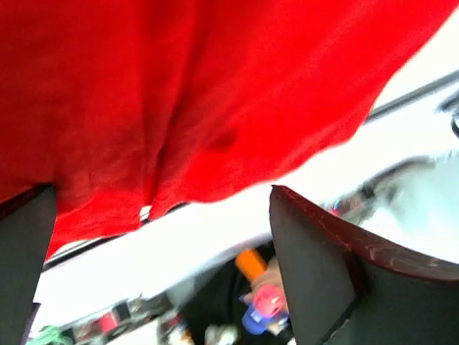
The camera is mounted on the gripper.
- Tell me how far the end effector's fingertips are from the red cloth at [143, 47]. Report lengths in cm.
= 6.7
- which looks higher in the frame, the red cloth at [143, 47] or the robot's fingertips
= the red cloth at [143, 47]
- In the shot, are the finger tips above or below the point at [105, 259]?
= above
